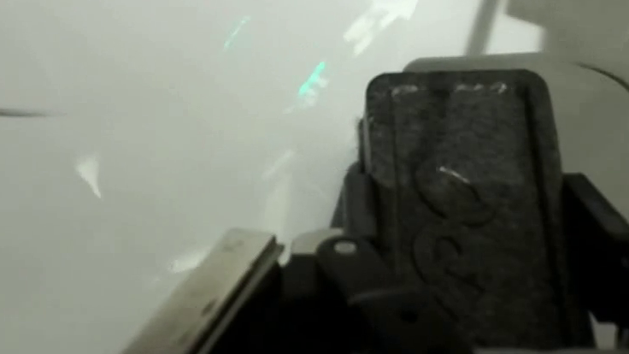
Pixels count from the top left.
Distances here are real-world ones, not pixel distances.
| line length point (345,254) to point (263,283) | 2 centimeters |
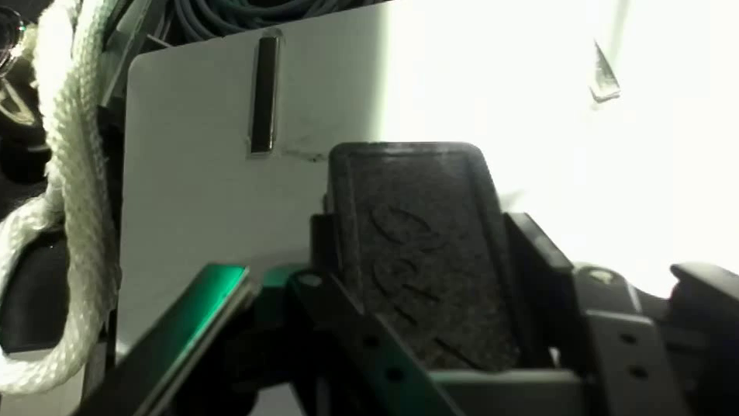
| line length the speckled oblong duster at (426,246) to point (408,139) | 10 centimeters |
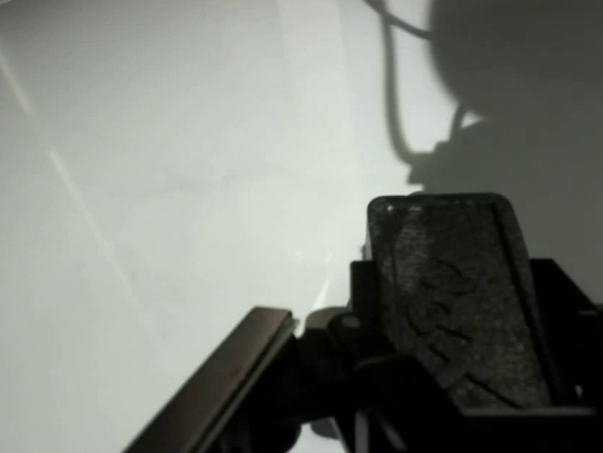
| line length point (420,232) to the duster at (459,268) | 2 centimeters |
